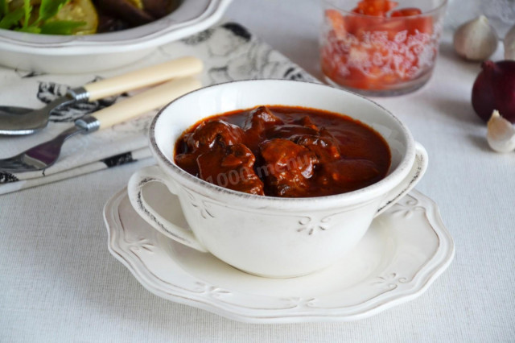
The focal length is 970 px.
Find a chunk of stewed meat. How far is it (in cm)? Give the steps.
Position in the image: (230, 168)
Edges: (199, 154), (262, 183)
Apparent span = sqrt((262 - 199)**2 + (183 - 154)**2) = 69 px
Actual span ~ 3.5 cm
Depth = focal length * actual span / apparent span = 970 * 3.5 / 69 = 49.2 cm
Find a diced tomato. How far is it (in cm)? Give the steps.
Position in the image: (406, 12)
Edges: (390, 14), (421, 10)
Apparent span = sqrt((421 - 390)**2 + (14 - 10)**2) = 31 px
Actual span ~ 2.3 cm
Depth = focal length * actual span / apparent span = 970 * 2.3 / 31 = 72.0 cm
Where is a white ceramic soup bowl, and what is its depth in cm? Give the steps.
Position in the image: (273, 217)
Edges: (128, 188), (422, 174)
Apparent span = sqrt((422 - 128)**2 + (188 - 174)**2) = 294 px
Actual span ~ 15.1 cm
Depth = focal length * actual span / apparent span = 970 * 15.1 / 294 = 49.8 cm
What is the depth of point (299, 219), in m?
0.470
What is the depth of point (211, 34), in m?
0.819
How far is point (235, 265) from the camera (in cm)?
50.4
